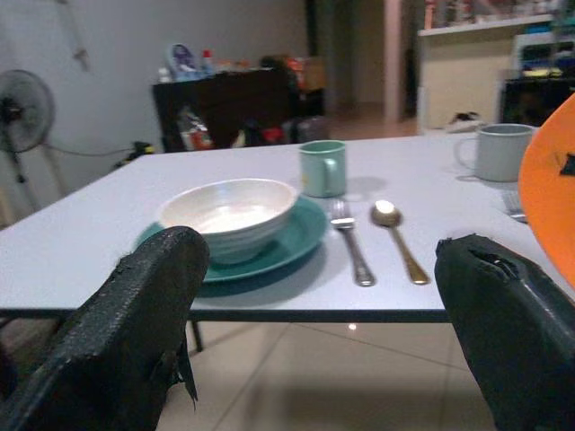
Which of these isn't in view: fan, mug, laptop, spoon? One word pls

Laptop

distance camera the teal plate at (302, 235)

0.438 m, roughly.

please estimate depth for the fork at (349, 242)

About 0.452 m.

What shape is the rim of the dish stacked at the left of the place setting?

Its rim is round.

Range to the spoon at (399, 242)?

0.442 m from the camera.

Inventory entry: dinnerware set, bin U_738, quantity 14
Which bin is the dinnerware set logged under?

The dinnerware set is logged under bin U_738.

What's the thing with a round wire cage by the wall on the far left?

An electric fan

